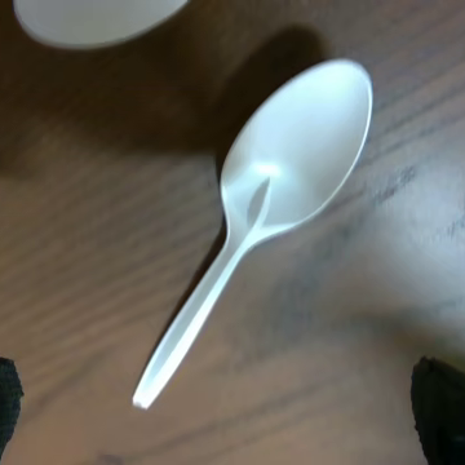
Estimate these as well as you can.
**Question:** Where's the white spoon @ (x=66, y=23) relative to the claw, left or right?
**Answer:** left

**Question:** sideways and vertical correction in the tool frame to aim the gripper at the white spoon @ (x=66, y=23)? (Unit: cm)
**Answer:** left 4.1 centimeters, then up 7.4 centimeters

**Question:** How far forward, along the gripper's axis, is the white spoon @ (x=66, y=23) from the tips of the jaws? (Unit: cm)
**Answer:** 6.6 centimeters

